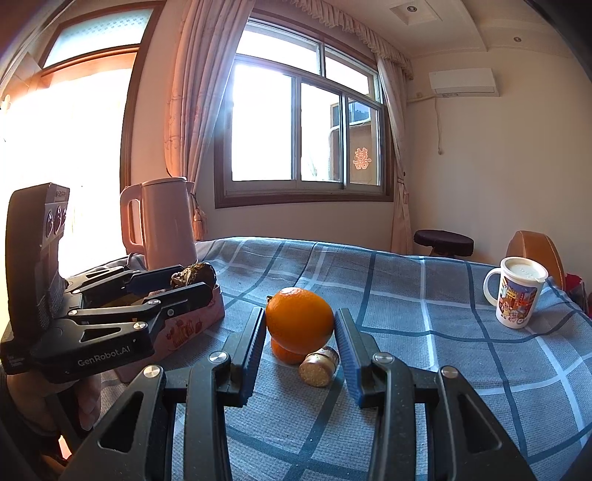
Scanning the picture right to left like Arabic text, which would you reach first, the big orange located at (299,318) or the pink kettle located at (167,244)?
The big orange

If the big orange located at (299,318) were moved halfway toward the pink kettle located at (167,244), would it then be left of the pink kettle located at (167,244) in the camera's view?
No

Trimming the picture strip by strip from its bottom, does the pink kettle located at (167,244) survive longer than the big orange located at (299,318)?
Yes

Which of the pink kettle located at (167,244) or the big orange located at (299,318) leaves more empty space between itself and the top of the image?
The big orange

